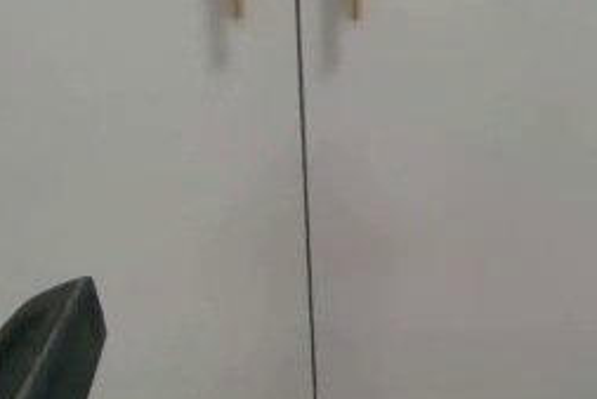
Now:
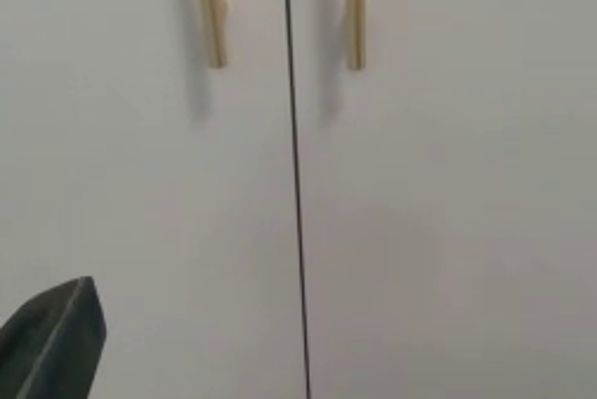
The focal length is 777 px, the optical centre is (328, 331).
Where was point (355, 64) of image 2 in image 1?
[353, 17]
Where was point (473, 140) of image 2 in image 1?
[456, 86]
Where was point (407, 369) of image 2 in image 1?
[400, 302]
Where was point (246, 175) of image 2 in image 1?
[258, 119]
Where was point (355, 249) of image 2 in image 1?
[353, 187]
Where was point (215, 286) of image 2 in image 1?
[230, 223]
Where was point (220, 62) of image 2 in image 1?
[237, 14]
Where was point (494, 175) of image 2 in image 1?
[475, 119]
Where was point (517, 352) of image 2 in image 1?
[499, 285]
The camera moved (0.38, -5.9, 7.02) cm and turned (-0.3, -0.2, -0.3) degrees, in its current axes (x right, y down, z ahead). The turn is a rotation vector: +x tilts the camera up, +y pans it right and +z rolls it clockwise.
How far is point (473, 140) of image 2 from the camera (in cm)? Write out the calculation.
In image 1: (456, 86)
Lens distortion: small
Without the rotation = (456, 86) rotated by (0.3, 0.2, 0.3) degrees = (460, 82)
Shift in y = 82 - 140 = -58 px
Pixels from centre = 82 - 331 = -249 px
Depth = (focal length · move down - pixels from centre · move ahead) / shift = (777 · (-5.9) - (-249) · 7.02) / (-58) = (-4584.3 - (-1747.98)) / (-58) = -2836.32 / (-58) = 48.9 cm
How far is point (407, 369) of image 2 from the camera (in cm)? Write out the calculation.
In image 1: (400, 302)
Lens distortion: small
Without the rotation = (400, 302) rotated by (0.3, 0.2, 0.3) degrees = (403, 298)
Shift in y = 298 - 369 = -71 px
Pixels from centre = 298 - 331 = -33 px
Depth = (focal length · move down - pixels from centre · move ahead) / shift = (777 · (-5.9) - (-33) · 7.02) / (-71) = (-4584.3 - (-231.66)) / (-71) = -4352.64 / (-71) = 61.3 cm
